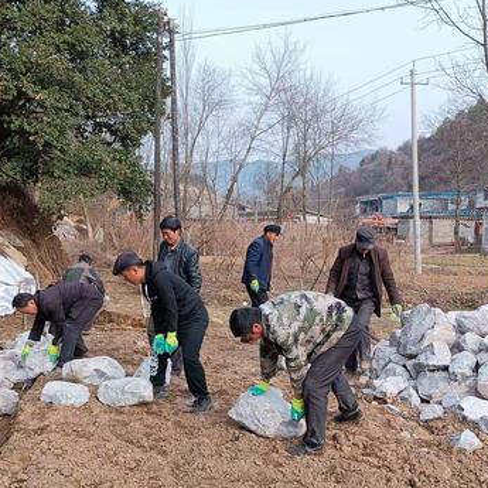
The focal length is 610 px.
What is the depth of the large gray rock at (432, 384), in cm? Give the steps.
Edge pixels: (414, 386), (450, 386)
Real size: about 32.2 cm
Apparent size = 450 - 414 = 36 px
Distance from the camera = focal length * real size / apparent size = 610 * 32.2 / 36 = 545.6 cm
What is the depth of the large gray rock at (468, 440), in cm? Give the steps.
Edge pixels: (450, 443), (482, 443)
Real size: about 22.7 cm
Apparent size = 482 - 450 = 32 px
Distance from the camera = focal length * real size / apparent size = 610 * 22.7 / 32 = 432.7 cm
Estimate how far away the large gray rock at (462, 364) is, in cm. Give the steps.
Edge pixels: (462, 351), (462, 381)
Real size: about 27.3 cm
Apparent size = 381 - 351 = 30 px
Distance from the camera = focal length * real size / apparent size = 610 * 27.3 / 30 = 555.1 cm
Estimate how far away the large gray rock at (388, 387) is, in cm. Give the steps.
Edge pixels: (373, 386), (408, 386)
Real size: about 32.0 cm
Apparent size = 408 - 373 = 35 px
Distance from the camera = focal length * real size / apparent size = 610 * 32.0 / 35 = 557.7 cm
